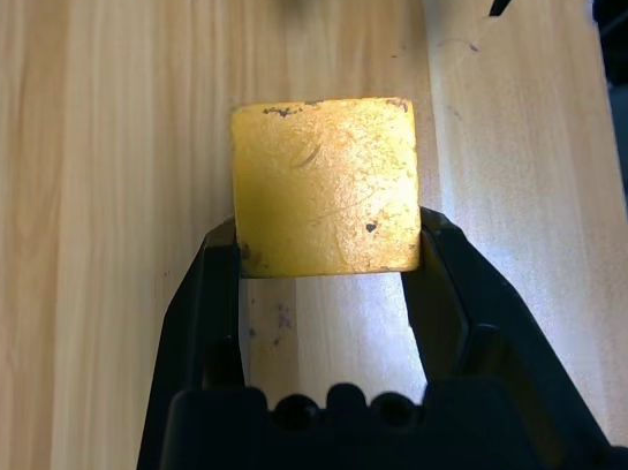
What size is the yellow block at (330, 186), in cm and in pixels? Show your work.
Real size ~ 4.4 cm
Edge pixels: (234, 192), (418, 182)
Apparent size = sqrt((418 - 234)**2 + (192 - 182)**2) = 184 px
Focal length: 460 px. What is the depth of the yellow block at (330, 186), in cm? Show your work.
Distance = focal length * real size / apparent size = 460 * 4.4 / 184 = 11.0 cm
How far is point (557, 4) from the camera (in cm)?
25.2
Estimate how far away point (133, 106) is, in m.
0.28
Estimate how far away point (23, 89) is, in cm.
27.9
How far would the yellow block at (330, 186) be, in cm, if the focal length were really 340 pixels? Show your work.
Distance = focal length * real size / apparent size = 340 * 4.4 / 184 = 8.1 cm
